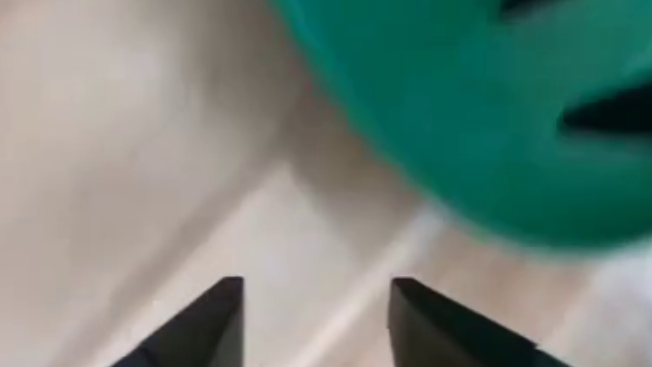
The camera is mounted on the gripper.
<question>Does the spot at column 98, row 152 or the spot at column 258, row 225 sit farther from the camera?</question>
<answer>The spot at column 258, row 225 sits farther back.</answer>
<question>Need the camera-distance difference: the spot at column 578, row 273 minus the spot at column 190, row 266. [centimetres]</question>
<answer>It's 8.6cm deeper.</answer>
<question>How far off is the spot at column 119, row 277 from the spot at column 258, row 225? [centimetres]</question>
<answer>Just about 3.5cm.</answer>
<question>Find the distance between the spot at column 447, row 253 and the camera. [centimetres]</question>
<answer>Roughly 17.2cm.</answer>
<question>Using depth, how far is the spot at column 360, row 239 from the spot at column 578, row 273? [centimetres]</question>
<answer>About 10.2cm apart.</answer>
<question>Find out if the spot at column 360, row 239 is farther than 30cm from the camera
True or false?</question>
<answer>false</answer>
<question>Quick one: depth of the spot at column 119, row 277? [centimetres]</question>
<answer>It's about 11.6cm away.</answer>
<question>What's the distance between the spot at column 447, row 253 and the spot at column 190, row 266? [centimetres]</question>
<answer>Approximately 8.1cm.</answer>
